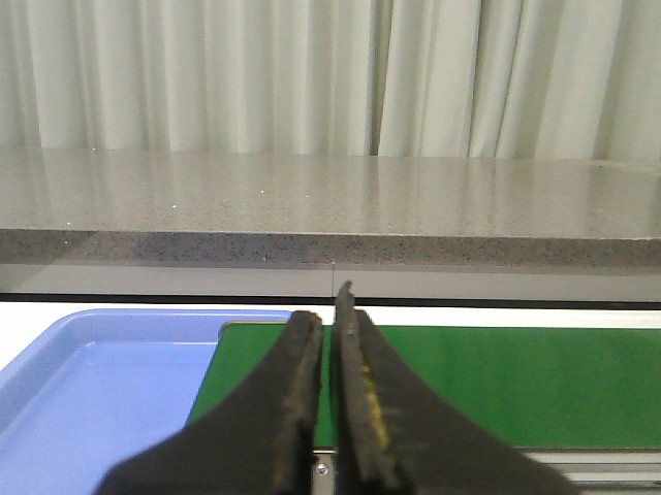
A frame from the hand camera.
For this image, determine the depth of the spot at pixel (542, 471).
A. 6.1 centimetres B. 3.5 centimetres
A
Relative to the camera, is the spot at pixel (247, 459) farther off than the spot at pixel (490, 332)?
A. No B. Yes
A
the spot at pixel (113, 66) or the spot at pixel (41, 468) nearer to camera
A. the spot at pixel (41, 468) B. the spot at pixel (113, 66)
A
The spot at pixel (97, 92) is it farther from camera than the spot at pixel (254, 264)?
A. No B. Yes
B
